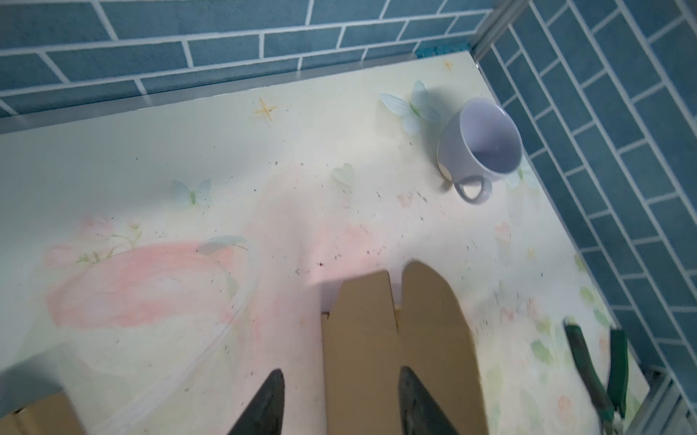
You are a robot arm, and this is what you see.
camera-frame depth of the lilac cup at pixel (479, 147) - 16 in
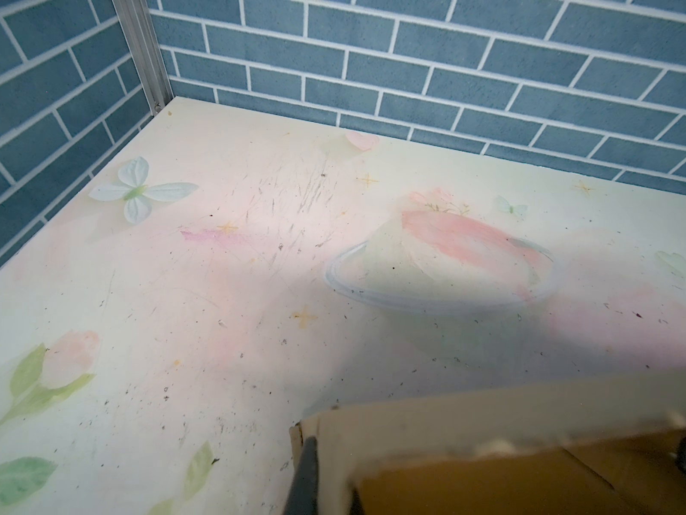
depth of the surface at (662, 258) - 16 in
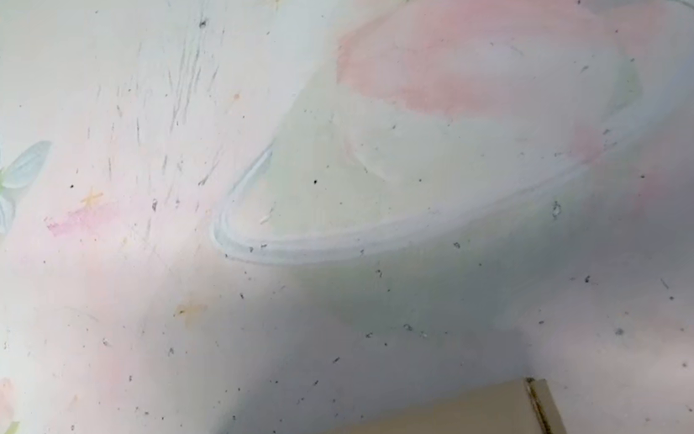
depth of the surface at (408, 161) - 14 in
